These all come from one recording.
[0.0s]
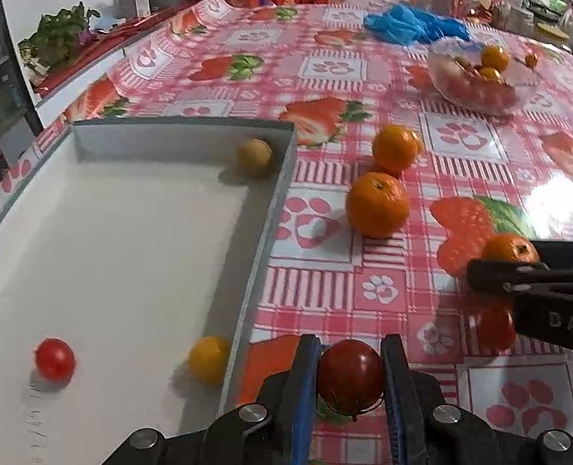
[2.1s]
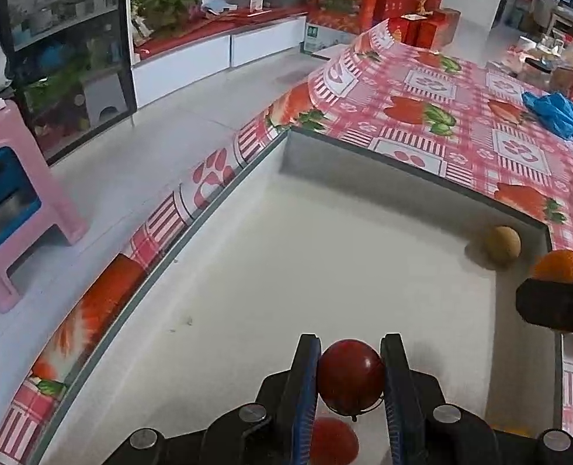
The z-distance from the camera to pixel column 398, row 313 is 0.195 m.
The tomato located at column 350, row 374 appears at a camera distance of 0.098 m.
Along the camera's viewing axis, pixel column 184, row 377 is 0.164 m out.
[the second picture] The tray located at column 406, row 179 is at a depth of 0.245 m.
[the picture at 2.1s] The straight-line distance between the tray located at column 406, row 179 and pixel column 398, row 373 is 0.183 m.
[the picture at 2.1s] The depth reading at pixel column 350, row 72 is 0.423 m.
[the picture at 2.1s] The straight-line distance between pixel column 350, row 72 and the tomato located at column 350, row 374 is 0.412 m.
